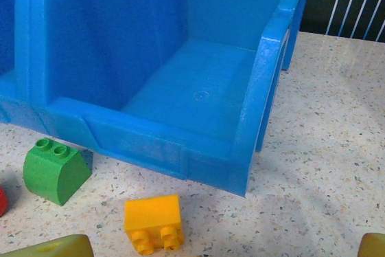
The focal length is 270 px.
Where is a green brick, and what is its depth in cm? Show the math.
Position in the image: (55, 170)
Opposite edges: (47, 199), (65, 144)
Apparent span = sqrt((65 - 47)^2 + (199 - 144)^2) = 58 px
Actual span ≈ 4.1 cm
Depth = focal length * actual span / apparent span = 270 * 4.1 / 58 = 19.1 cm
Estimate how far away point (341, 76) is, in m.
0.312
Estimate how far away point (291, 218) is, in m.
0.188
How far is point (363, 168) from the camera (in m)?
0.220
